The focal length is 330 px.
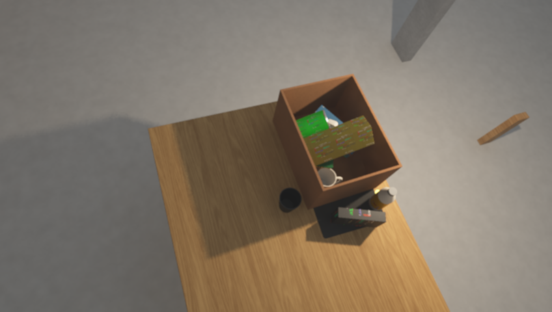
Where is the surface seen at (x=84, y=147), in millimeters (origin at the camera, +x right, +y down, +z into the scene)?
(-1124, -48, 1956)

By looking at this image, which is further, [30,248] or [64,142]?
[64,142]

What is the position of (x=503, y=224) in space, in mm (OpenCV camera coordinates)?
(1449, 437, 2117)

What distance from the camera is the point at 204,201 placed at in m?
1.21

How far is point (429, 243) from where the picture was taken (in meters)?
2.00

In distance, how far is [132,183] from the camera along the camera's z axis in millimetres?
1906

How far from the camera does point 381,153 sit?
1210mm

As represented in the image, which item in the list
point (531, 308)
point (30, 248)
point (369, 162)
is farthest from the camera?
point (531, 308)

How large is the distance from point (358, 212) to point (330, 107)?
49.5 centimetres

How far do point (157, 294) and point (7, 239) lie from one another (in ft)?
2.69

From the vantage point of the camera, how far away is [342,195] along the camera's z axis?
48.48 inches

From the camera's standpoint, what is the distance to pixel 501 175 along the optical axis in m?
2.27

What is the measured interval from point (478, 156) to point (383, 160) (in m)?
1.50

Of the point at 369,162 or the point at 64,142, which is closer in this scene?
the point at 369,162

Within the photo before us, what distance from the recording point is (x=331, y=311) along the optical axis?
1.11 meters

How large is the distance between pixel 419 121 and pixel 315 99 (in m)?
1.35

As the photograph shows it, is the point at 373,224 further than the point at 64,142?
No

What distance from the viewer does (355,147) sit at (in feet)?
3.70

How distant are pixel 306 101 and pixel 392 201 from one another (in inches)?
19.59

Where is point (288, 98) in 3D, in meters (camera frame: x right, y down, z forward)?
(0.048, -0.217, 1.251)

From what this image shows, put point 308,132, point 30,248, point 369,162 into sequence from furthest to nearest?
1. point 30,248
2. point 369,162
3. point 308,132

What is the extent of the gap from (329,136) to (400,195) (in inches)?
47.28

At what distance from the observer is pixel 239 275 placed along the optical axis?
111.9cm
